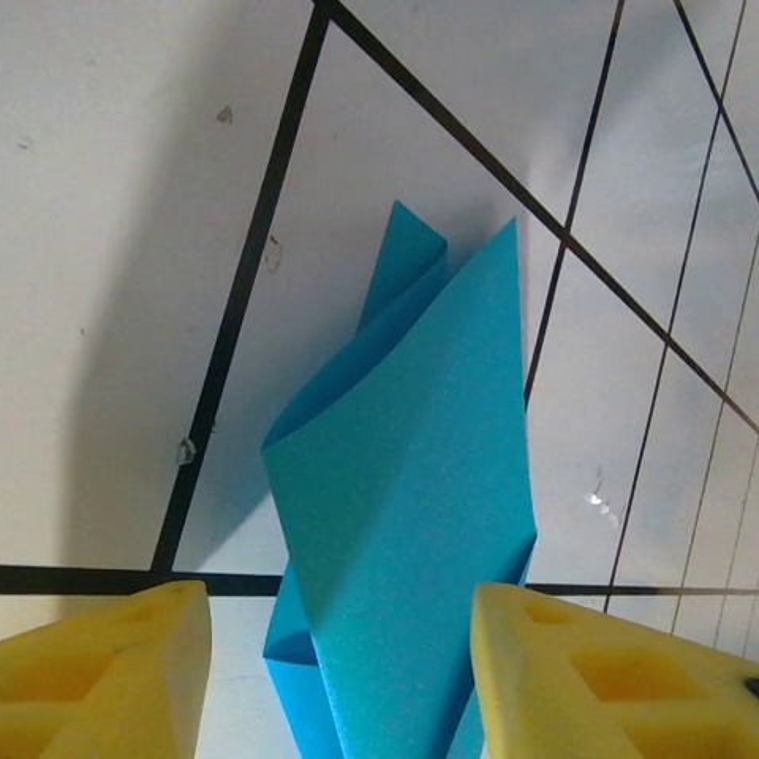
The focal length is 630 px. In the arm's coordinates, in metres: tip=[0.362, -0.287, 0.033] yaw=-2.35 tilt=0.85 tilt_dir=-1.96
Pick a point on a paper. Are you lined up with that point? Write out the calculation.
Paper: at (396, 457)
Spot straight below the gripper: (243, 563)
Error right in the picture ≈ 0.028 m
Error up in the picture ≈ 0.015 m
Picture right, in the arm's axes = (cos(yaw), sin(yaw)) = (cos(-2.35), sin(-2.35)) = (-0.703, -0.711)
Picture up, in the arm's axes = (-sin(yaw), cos(yaw)) = (0.711, -0.703)
Move = error right × picture right + error up × picture up = 0.028 × (-0.703, -0.711) + 0.015 × (0.711, -0.703) = (-0.009, -0.030) m
New position = tip + move = (0.362, -0.287) + (-0.009, -0.030) = (0.353, -0.317) m
Distance to move = √((-0.009)² + (-0.030)²) = 0.031 m
Lined up (within 0.02 m)? 0.031 ≥ 0.02, so no
